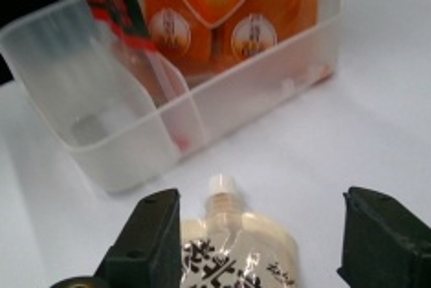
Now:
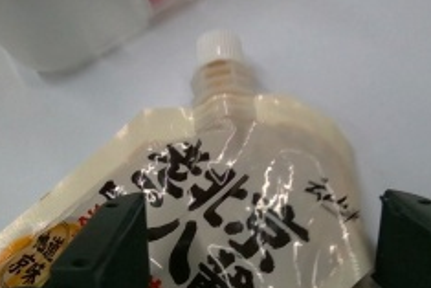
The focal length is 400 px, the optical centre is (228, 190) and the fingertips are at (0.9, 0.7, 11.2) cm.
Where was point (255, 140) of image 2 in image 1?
[241, 240]
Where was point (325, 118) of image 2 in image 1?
[281, 227]
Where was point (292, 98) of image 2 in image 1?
[264, 215]
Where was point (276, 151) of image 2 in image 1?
[252, 246]
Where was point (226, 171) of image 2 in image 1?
[224, 257]
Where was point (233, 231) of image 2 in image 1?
out of view
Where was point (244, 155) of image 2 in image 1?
[235, 248]
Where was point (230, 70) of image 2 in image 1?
[228, 199]
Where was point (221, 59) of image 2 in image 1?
[222, 192]
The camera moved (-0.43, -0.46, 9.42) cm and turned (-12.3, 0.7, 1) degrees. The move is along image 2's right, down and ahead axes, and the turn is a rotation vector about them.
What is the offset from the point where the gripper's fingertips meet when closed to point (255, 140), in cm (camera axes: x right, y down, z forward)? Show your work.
In image 1: (241, 240)
Lens distortion: small
Corrected for the turn = (241, 240) rotated by (12.3, -0.7, -1) degrees = (236, 154)
Parallax in x = 236 - 255 = -19 px
Pixels from centre = 236 - 228 = 8 px
Depth = (focal length * move right - pixels from centre * move ahead) / parallax = (400 * (-0.43) - 8 * 9.42) / (-19) = (-172 - 75.36) / (-19) = -247.36 / (-19) = 13.0 cm
Right of the camera = (x - centre x) * depth / focal length = (255 - 228) * 13.0 / 400 = 0.9 cm
Down from the camera = (y - centre y) * depth / focal length = (140 - 190) * 13.0 / 400 = -1.6 cm
From the fingertips = (right, down, depth) - fingertips = (0.9, -1.6, 13.0) - (0.9, 0.7, 11.2) = (0.0, -2.3, 1.8) cm
Between the fingers? no
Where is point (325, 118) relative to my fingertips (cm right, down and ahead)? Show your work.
In image 1: (281, 227)
Lens distortion: small
Corrected for the turn = (281, 227) rotated by (12.3, -0.7, -1) degrees = (276, 140)
Parallax in x = 276 - 325 = -49 px
Pixels from centre = 276 - 228 = 48 px
Depth = (focal length * move right - pixels from centre * move ahead) / parallax = (400 * (-0.43) - 48 * 9.42) / (-49) = (-172 - 452.16) / (-49) = -624.16 / (-49) = 12.7 cm
Right of the camera = (x - centre x) * depth / focal length = (325 - 228) * 12.7 / 400 = 3.1 cm
Down from the camera = (y - centre y) * depth / focal length = (118 - 190) * 12.7 / 400 = -2.3 cm
From the fingertips = (right, down, depth) - fingertips = (3.1, -2.3, 12.7) - (0.9, 0.7, 11.2) = (2.2, -3.0, 1.5) cm
Between the fingers? no
